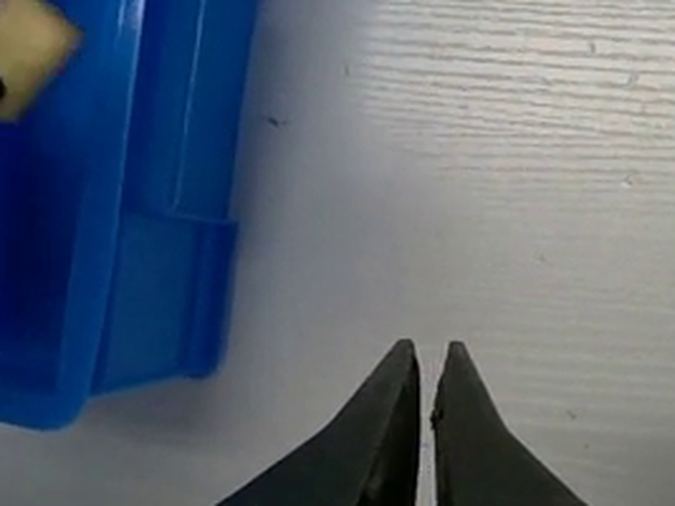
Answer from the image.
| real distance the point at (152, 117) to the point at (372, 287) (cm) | 9.3 |
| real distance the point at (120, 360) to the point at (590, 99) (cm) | 15.9 |
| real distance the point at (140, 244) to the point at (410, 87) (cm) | 10.0 |
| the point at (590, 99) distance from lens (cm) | 30.0 |
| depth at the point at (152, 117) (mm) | 275 |
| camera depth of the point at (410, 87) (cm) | 32.2 |
